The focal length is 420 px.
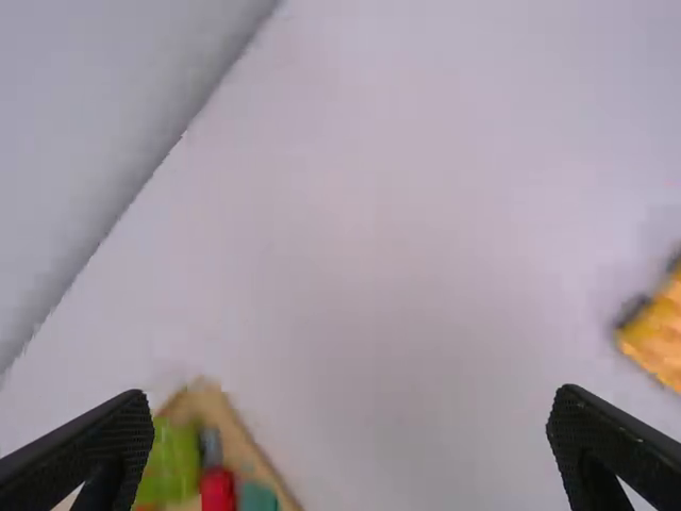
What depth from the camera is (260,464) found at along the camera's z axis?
346mm

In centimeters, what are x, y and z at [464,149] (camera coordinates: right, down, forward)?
(8.7, -8.3, 31.5)

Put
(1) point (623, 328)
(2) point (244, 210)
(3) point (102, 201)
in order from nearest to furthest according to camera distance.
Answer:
(1) point (623, 328) → (2) point (244, 210) → (3) point (102, 201)

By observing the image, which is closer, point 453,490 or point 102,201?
point 453,490

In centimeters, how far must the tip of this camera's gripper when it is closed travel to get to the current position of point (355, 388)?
24.6

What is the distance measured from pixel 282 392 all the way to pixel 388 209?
0.588ft

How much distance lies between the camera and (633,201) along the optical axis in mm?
271

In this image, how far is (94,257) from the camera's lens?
458mm

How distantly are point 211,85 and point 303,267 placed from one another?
23.1 centimetres

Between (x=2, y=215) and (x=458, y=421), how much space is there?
0.441 meters

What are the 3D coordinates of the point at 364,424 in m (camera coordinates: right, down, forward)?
(0.012, 0.130, 0.326)

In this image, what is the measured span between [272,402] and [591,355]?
0.249m

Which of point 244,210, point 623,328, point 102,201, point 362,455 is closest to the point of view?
point 623,328

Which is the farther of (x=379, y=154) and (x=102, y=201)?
(x=102, y=201)

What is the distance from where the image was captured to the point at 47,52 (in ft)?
1.036

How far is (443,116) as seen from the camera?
0.323 m

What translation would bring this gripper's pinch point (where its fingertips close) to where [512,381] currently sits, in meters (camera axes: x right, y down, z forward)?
(0.113, 0.051, 0.194)

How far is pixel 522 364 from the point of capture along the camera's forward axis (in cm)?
28.8

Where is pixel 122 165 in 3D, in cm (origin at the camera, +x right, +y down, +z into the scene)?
(-23.8, -9.9, 43.3)

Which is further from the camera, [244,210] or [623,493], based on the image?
[244,210]

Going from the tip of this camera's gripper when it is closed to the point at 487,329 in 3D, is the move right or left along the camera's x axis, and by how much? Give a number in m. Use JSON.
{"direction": "right", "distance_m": 0.099}

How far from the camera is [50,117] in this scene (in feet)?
1.150

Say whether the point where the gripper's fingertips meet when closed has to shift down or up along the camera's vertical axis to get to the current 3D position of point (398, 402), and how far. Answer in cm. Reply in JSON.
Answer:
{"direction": "down", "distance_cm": 7.5}

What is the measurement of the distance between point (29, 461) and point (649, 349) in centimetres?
28.8

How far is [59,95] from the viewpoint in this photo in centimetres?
34.3

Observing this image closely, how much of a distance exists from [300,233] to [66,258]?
30.2 centimetres

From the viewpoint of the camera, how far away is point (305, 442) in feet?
1.127
